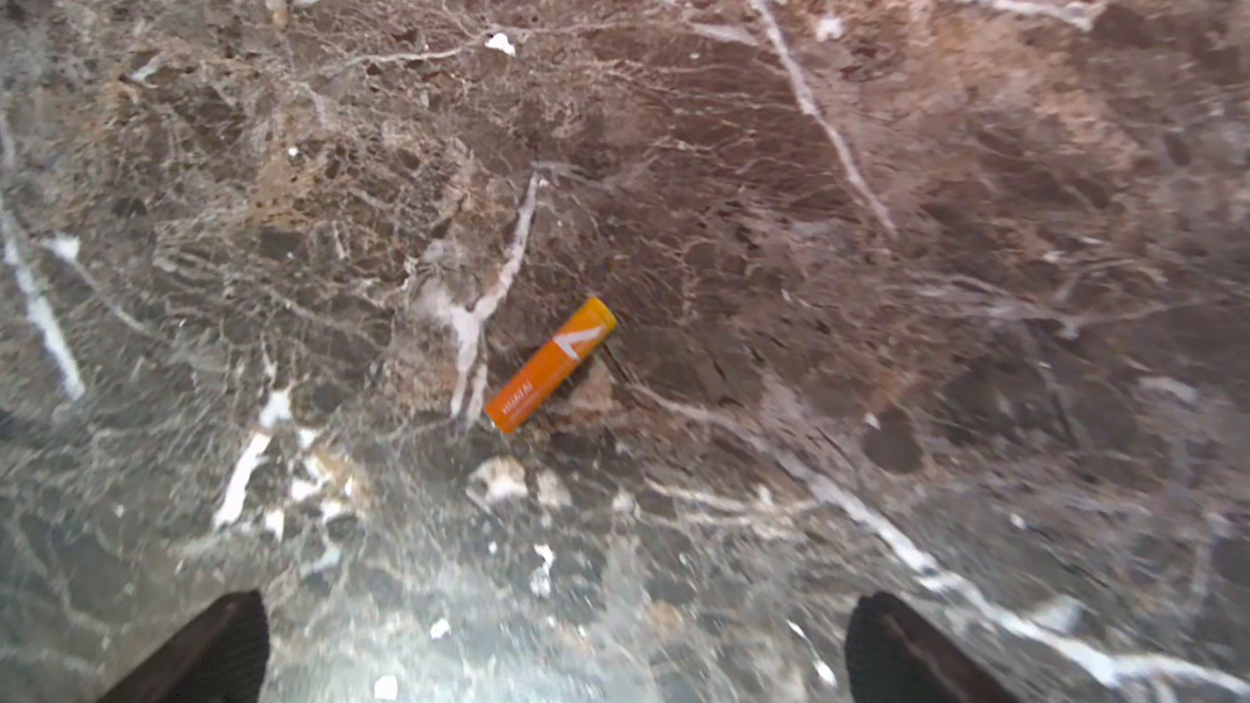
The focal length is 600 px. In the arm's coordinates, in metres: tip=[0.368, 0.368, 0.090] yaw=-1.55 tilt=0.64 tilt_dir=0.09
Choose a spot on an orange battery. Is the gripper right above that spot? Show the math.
Orange battery: at (592, 320)
Going straight down, the gripper lands at: (560, 527)
Gap right in the image ~ 0.010 m
Gap up in the image ~ 0.052 m
Image right, in the arm's axes = (cos(yaw), sin(yaw)) = (cos(-1.55), sin(-1.55)) = (0.021, -1.000)
Image up, in the arm's axes = (-sin(yaw), cos(yaw)) = (1.000, 0.021)
Move = gap right * image right + gap up * image up = 0.010 * (0.021, -1.000) + 0.052 * (1.000, 0.021) = (0.052, -0.009) m
Goal = tip + move = (0.368, 0.368) + (0.052, -0.009) = (0.420, 0.359) m
Distance to move = sqrt(0.052**2 + (-0.009)**2) = 0.053 m
Lined up (within 0.02 m)? 0.053 >= 0.02, so no
